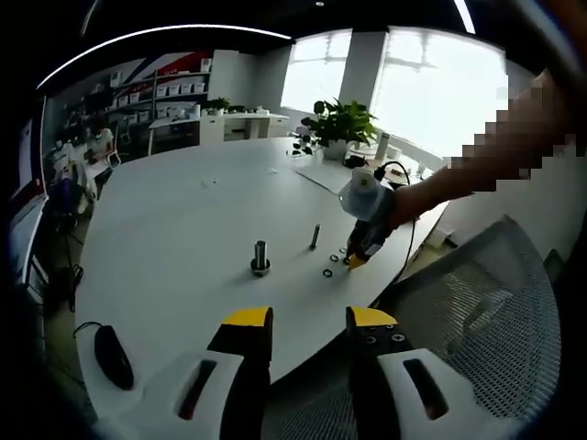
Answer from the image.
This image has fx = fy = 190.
What distance is the spot at pixel <381, 63> from the camera at, in cm?
198.3 cm
What distance is the spot at pixel <421, 180> from the camera at, in cm?
116.1 cm
What distance is the spot at pixel <160, 203> from the camera at, in cm?
45.9 cm
What distance is the spot at pixel <448, 151> from the camera at, in cm?
190.5 cm
What distance is the spot at pixel <210, 213> from the camera at, in cm?
46.6 cm
What distance is the spot at pixel <337, 262> from the camera at, in cm?
40.1 cm
Give the 3D distance separating the spot at pixel <210, 213> and the spot at pixel <160, 203>. (Unit: cm)
19.1 cm
